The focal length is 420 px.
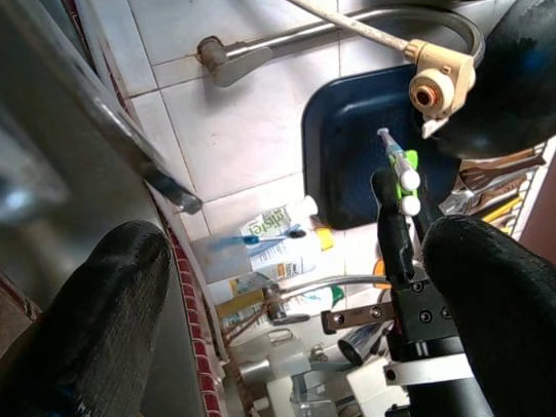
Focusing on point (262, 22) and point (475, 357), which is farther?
point (262, 22)

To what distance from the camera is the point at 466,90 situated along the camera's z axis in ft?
1.246

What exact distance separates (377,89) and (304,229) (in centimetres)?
24.3

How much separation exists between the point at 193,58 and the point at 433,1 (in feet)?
1.012

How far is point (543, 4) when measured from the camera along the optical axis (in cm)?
47.5

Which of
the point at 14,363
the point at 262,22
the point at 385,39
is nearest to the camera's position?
the point at 14,363

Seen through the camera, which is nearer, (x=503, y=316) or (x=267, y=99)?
(x=503, y=316)

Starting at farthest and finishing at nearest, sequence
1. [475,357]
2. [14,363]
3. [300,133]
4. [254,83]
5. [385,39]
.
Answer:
[300,133]
[254,83]
[385,39]
[475,357]
[14,363]

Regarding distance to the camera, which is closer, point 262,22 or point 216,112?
point 262,22

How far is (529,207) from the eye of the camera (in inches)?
33.30

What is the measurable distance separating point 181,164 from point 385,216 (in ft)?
1.268

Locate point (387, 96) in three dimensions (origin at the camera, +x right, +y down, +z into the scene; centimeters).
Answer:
(14.8, -15.1, 55.5)

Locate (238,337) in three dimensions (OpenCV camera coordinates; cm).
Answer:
(-7.6, 25.0, 79.1)

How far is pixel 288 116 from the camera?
0.576 m

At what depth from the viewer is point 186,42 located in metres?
0.467

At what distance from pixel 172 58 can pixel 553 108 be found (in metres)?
0.451

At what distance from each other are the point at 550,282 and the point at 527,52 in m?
0.518

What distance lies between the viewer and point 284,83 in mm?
539

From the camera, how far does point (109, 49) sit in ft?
1.438

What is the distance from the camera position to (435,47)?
0.396 m

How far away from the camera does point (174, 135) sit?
0.538 m

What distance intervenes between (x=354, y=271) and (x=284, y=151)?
13.97 inches

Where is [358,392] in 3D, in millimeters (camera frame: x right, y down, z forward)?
(164, 378, 835)
